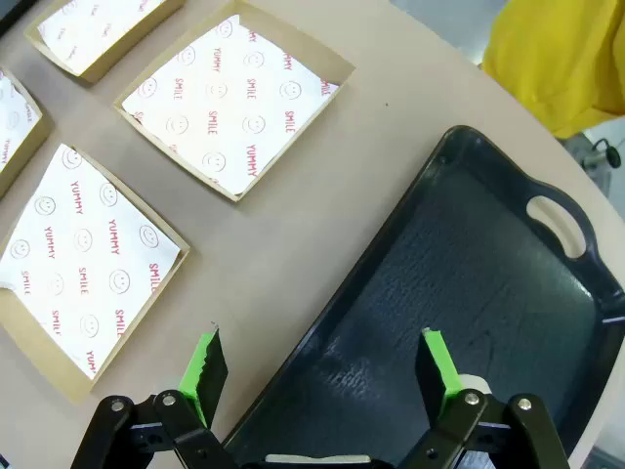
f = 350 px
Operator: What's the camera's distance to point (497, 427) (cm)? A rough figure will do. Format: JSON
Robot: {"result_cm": 8}
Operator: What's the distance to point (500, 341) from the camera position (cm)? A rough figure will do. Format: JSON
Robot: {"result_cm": 26}
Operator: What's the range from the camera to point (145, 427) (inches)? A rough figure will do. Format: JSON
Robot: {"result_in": 3}
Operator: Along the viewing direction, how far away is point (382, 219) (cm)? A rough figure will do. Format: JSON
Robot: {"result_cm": 27}
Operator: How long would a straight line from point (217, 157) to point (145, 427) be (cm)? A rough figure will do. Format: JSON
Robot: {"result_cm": 21}
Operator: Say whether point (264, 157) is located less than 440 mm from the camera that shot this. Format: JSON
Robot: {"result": true}
